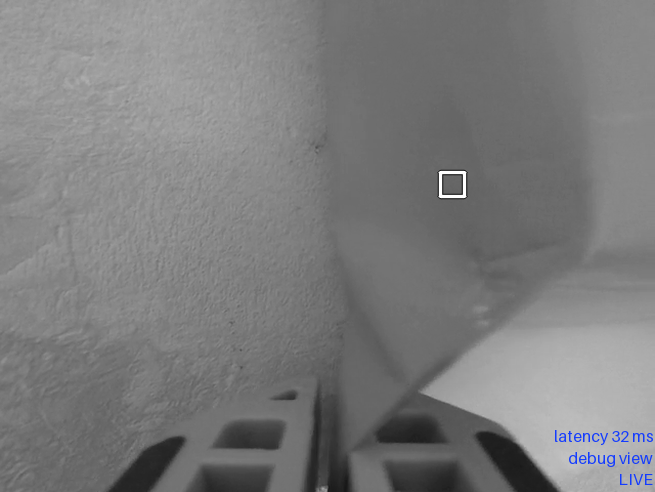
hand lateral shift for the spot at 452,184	3.3 centimeters to the right
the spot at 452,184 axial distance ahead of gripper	3.3 centimeters
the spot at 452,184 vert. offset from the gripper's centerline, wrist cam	3.9 centimeters up
